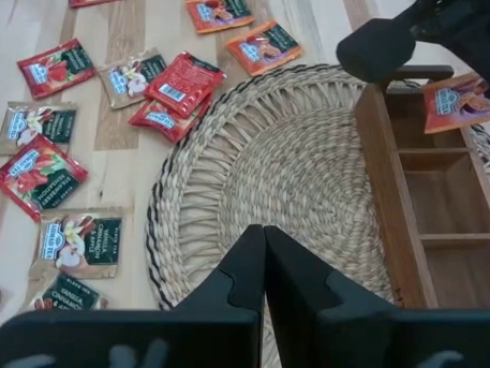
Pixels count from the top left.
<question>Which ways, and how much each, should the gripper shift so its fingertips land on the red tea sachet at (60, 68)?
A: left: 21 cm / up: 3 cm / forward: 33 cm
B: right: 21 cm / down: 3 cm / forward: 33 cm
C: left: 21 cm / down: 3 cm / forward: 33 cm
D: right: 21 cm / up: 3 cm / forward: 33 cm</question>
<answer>A: left: 21 cm / up: 3 cm / forward: 33 cm</answer>
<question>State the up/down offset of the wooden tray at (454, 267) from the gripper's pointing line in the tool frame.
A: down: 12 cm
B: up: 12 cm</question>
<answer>A: down: 12 cm</answer>
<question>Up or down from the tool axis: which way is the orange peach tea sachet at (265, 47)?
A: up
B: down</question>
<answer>A: up</answer>
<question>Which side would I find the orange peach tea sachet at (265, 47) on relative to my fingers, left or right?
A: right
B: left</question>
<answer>A: right</answer>
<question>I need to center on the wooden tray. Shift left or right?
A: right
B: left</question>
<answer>A: right</answer>
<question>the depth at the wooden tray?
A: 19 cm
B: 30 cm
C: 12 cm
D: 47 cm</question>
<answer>B: 30 cm</answer>
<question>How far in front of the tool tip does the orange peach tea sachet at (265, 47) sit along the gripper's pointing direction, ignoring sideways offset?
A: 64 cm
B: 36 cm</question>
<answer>B: 36 cm</answer>
